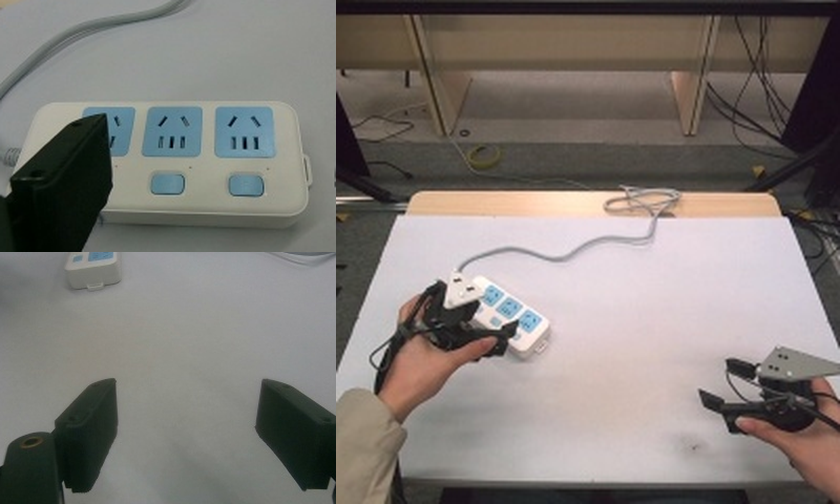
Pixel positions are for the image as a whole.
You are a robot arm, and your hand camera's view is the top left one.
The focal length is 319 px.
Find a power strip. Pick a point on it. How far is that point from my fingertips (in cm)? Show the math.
Where the fingertips would meet: pixel (228, 128), depth ≈ 11.2 cm
Power strip: pixel (182, 160), depth ≈ 17.8 cm
Forward = object depth - fingertip depth = 17.8 - 11.2 = 6.6 cm
Right of the fingertips ≈ -1.9 cm
Down from the fingertips ≈ 2.2 cm
Total distance = √(forward² + right² + down²) = √(6.6² + (-1.9)² + 2.2²) = 7.2 cm
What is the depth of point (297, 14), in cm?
28.4
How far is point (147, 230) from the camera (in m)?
0.188
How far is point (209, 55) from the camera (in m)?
0.262
